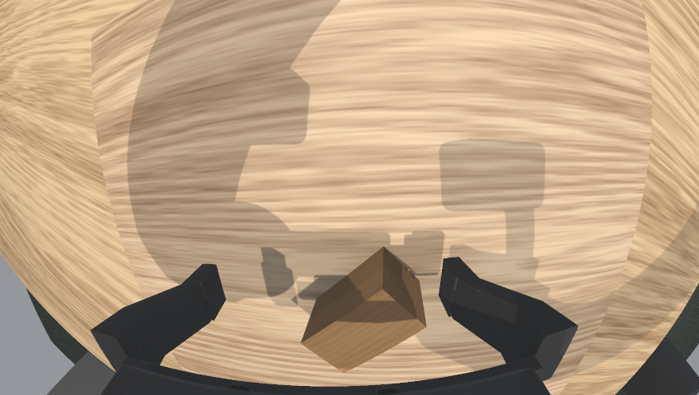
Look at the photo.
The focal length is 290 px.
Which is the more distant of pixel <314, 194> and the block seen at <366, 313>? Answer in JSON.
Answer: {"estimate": "pixel <314, 194>"}
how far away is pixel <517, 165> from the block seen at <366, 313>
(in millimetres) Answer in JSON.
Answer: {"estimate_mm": 97}
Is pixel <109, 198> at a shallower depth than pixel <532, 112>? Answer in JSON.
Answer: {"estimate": false}
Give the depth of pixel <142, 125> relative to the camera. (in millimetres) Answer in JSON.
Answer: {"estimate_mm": 136}
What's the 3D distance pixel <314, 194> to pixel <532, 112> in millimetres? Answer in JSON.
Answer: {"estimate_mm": 113}
